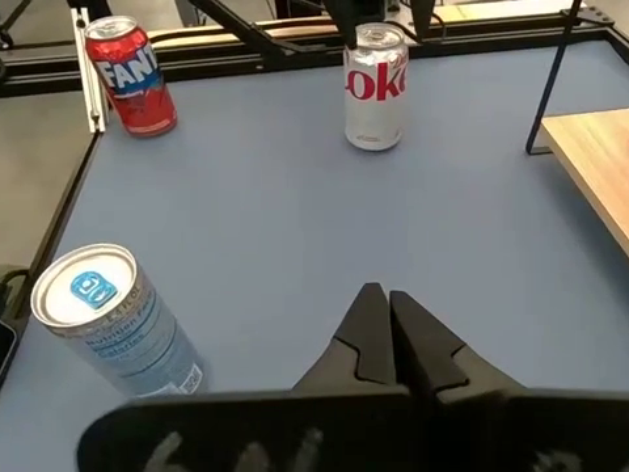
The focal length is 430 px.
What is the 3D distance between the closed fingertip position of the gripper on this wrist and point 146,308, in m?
0.17

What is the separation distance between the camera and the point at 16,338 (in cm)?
36.1

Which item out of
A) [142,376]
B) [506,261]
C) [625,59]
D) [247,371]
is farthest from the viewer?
[625,59]

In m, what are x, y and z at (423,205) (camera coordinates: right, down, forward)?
(0.113, -0.032, 0.429)

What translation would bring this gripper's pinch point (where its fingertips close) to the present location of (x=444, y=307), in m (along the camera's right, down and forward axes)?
(0.089, 0.040, 0.237)

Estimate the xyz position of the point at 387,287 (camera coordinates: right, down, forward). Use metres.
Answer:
(0.064, 0.045, 0.364)

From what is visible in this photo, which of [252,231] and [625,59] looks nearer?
[252,231]

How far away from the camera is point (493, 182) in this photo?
44.2 centimetres

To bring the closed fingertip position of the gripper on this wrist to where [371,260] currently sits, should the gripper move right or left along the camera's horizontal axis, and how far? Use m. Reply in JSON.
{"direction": "right", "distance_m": 0.033}

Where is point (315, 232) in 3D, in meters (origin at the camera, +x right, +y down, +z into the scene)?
(0.002, -0.003, 0.416)

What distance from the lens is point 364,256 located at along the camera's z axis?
391mm

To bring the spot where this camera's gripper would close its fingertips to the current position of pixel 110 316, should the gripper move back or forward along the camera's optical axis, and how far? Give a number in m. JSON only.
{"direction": "forward", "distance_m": 0.111}

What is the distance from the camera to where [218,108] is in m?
0.58

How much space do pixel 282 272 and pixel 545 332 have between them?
0.23 m

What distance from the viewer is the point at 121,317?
22.3 centimetres

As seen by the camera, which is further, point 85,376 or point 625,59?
point 625,59

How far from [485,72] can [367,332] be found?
61.4 cm

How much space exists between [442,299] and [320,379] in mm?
310

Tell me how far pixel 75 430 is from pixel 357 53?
0.39 m

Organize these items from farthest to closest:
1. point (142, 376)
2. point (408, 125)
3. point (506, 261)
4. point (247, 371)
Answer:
point (408, 125) → point (506, 261) → point (247, 371) → point (142, 376)

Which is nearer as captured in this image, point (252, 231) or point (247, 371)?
point (247, 371)

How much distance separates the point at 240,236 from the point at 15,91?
0.48m

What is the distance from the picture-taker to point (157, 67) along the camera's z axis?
0.50m

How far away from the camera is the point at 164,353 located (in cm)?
26.2

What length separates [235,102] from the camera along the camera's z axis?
1.917ft

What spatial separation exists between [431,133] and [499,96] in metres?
0.13

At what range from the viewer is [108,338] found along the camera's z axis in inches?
8.86
